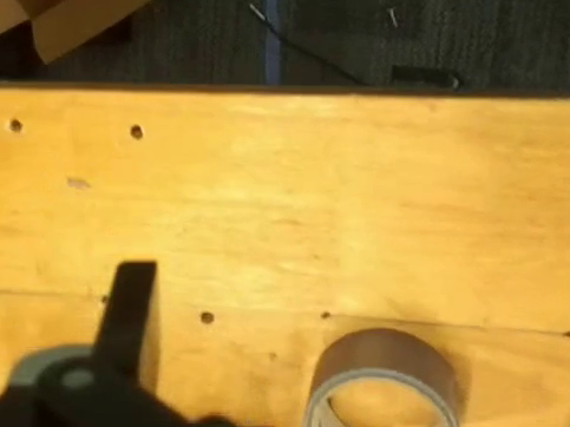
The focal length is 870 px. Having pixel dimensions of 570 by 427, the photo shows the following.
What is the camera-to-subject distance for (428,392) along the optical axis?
19.90 inches

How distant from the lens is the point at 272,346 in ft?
1.880

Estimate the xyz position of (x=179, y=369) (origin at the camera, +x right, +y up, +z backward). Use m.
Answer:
(-0.072, -0.107, -0.593)

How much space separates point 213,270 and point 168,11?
1.004 m

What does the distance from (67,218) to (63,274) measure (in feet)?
0.138

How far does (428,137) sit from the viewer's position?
19.63 inches

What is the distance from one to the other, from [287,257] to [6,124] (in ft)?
0.649

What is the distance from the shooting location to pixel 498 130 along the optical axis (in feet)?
1.608

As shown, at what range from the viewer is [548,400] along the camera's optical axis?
21.92 inches

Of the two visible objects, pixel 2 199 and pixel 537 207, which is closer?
pixel 537 207

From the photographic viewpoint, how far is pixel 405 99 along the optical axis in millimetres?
492

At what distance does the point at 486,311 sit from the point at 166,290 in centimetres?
20.3

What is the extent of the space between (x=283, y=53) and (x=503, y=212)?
1.007 meters

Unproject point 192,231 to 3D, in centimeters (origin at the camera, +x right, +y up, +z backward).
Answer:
(-5.9, -1.1, -54.8)

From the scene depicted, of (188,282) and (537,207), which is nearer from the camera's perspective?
(537,207)

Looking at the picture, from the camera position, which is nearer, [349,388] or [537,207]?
[537,207]

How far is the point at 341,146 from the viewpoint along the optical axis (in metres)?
0.509

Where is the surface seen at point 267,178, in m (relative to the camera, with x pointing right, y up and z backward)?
(-0.011, 0.021, -0.525)

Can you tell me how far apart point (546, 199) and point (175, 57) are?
1.090m

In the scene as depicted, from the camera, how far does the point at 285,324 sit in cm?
56.4

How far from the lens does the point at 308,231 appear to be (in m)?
0.536
